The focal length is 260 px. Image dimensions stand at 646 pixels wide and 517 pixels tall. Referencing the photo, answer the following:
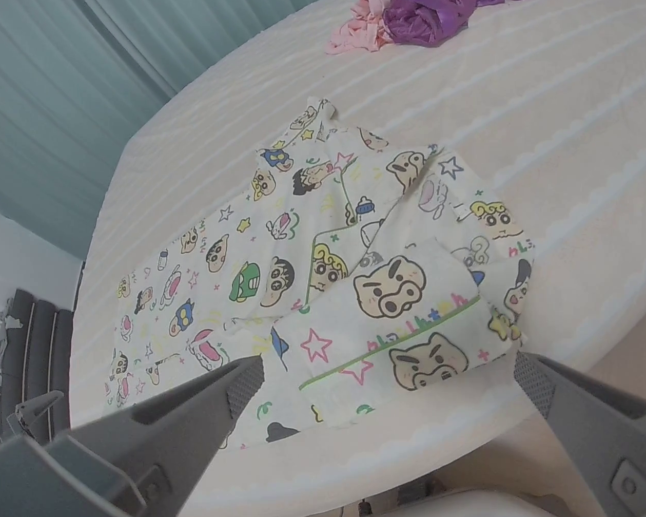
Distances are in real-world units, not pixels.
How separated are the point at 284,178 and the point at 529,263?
30.2 centimetres

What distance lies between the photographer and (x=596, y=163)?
0.16 m

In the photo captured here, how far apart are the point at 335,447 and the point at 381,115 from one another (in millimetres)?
375

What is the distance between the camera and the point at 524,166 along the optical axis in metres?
0.20

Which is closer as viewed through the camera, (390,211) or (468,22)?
(390,211)

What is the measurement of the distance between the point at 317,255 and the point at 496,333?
164mm

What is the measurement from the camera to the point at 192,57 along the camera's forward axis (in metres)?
1.18

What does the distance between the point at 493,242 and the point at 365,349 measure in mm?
137

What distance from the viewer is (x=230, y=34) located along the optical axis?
3.754 feet

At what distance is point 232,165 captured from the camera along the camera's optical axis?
45.4 cm

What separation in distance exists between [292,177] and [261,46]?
2.619 ft

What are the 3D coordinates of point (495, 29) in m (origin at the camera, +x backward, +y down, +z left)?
(-0.293, -0.398, -0.280)

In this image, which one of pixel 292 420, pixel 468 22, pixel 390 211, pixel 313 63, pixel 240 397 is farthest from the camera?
pixel 313 63

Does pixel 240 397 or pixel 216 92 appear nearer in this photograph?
pixel 240 397

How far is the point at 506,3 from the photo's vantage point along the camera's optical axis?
309mm

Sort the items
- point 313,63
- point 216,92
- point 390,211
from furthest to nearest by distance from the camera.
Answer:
point 216,92
point 313,63
point 390,211

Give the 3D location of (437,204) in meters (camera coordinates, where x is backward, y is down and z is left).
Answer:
(-0.227, -0.049, -0.106)

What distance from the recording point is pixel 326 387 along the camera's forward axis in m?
0.20

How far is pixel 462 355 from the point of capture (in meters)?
0.16

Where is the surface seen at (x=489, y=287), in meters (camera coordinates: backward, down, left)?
(-0.171, 0.024, -0.121)

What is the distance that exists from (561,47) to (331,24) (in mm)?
623

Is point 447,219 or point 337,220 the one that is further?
point 337,220

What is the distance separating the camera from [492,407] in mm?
154
